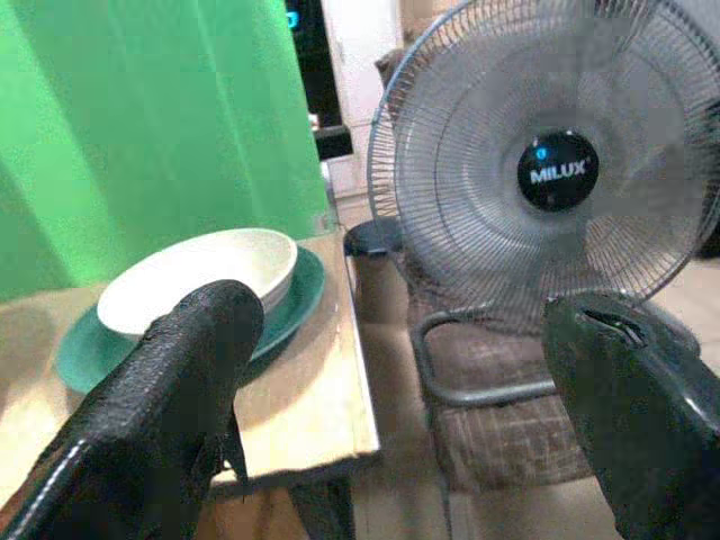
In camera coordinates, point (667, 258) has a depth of 0.542m.
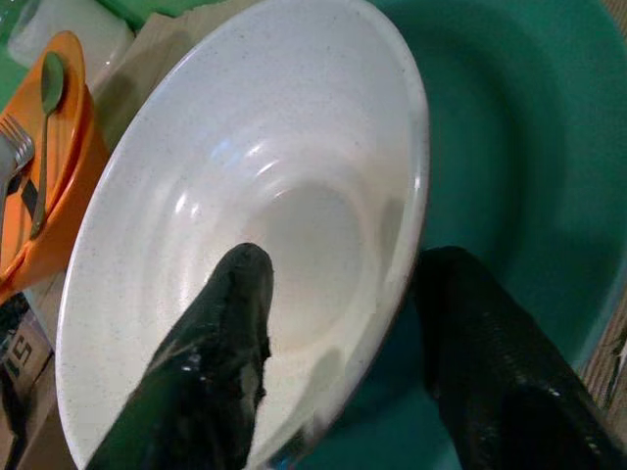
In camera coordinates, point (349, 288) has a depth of 0.138m.
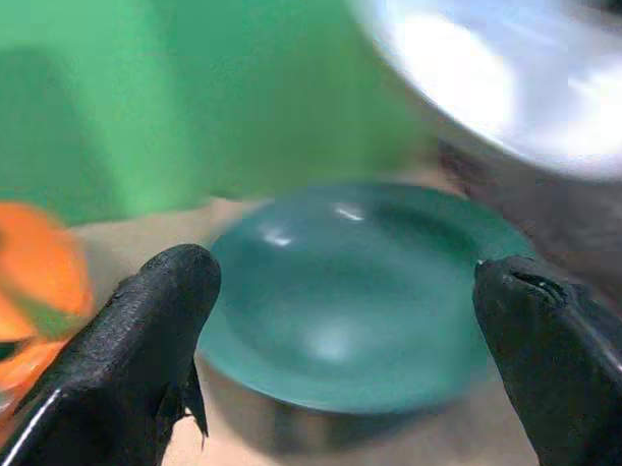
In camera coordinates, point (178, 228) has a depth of 0.406m.
